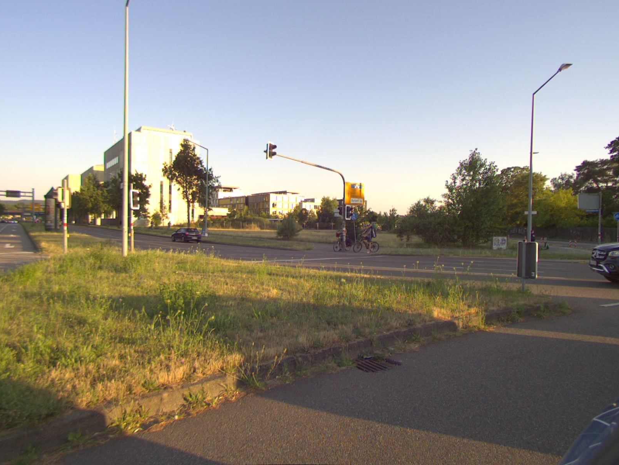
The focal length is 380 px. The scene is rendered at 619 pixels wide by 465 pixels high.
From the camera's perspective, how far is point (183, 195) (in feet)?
147

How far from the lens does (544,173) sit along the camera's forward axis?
76986 millimetres

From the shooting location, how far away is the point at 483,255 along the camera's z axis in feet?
73.2

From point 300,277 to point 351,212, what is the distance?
23354mm

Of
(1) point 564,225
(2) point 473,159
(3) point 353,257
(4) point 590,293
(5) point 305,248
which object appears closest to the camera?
(4) point 590,293

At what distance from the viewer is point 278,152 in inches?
880

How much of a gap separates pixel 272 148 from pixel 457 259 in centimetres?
1147

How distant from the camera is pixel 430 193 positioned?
105ft

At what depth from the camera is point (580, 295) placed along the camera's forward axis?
29.3ft

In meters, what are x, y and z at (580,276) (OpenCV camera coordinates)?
(9.03, 1.39, 13.16)

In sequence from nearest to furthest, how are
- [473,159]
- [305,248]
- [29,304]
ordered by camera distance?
1. [29,304]
2. [305,248]
3. [473,159]

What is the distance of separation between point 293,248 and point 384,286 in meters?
20.0

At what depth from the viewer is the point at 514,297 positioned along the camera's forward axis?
7.38 m

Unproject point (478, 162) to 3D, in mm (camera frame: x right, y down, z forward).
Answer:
(13551, -5432, 31195)

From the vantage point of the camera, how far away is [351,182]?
2634 centimetres

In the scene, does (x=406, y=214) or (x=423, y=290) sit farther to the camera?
(x=406, y=214)

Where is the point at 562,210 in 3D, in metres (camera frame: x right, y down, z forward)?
(43.21, -3.56, 67.03)

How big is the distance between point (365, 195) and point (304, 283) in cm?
1937

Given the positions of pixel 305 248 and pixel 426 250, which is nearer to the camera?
pixel 426 250

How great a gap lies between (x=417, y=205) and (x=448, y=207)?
2.47m

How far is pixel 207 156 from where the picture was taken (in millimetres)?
41108

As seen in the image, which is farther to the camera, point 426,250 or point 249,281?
point 426,250

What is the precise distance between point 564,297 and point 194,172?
4094 centimetres
